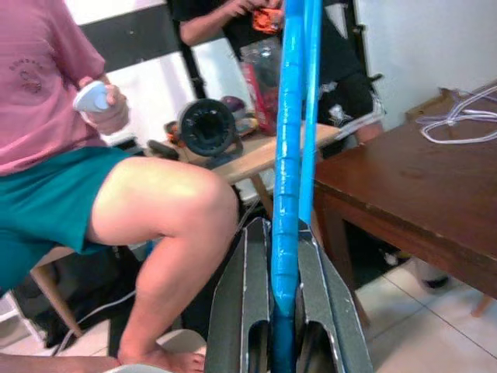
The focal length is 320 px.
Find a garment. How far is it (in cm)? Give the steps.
Pixel: (47, 198)
Edges: (40, 163), (74, 249)
Size in pixels = √((74 - 40)² + (249 - 163)²) = 92 px
Actual size ≈ 18.9 cm
Distance from the camera = focal length × actual size / size in pixels = 320 × 18.9 / 92 = 65.7 cm
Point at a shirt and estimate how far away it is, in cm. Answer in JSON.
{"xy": [47, 54], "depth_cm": 66.0}
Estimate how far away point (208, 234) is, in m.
0.548
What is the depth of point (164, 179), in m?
0.555
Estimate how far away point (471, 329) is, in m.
0.970
